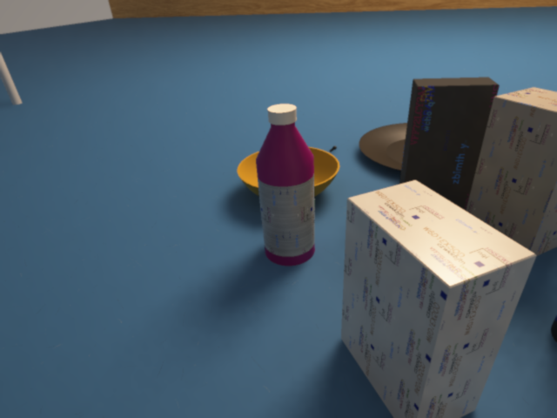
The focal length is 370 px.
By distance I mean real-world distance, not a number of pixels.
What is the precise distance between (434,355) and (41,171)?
0.80m

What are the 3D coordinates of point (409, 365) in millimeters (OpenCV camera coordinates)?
(89, 106, 250)

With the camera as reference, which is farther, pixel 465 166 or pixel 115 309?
pixel 465 166

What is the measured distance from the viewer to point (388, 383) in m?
0.29

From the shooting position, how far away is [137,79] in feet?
4.78

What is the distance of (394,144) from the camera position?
744mm

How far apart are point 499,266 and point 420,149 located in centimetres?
32.1

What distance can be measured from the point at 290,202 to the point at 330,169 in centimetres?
22.0

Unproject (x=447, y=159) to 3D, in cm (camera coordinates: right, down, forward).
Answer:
(22.9, -6.7, 49.7)

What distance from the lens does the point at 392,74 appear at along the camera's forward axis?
1.27 metres

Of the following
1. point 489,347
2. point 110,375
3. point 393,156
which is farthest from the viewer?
point 393,156

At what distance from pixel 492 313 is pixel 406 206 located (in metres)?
0.08

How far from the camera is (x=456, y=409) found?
27.8cm

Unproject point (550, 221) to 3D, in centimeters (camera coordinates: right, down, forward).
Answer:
(30.8, 1.4, 41.7)

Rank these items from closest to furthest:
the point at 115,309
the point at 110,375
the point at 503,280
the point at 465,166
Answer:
1. the point at 503,280
2. the point at 110,375
3. the point at 115,309
4. the point at 465,166

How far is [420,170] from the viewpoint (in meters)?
0.51

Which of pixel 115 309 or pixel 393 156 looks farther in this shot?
pixel 393 156

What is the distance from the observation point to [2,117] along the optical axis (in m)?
1.11

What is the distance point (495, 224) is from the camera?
0.46 m

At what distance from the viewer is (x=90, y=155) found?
807mm

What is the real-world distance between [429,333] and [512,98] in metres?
0.32

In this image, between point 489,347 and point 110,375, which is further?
point 110,375

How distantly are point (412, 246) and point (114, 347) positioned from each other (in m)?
0.31
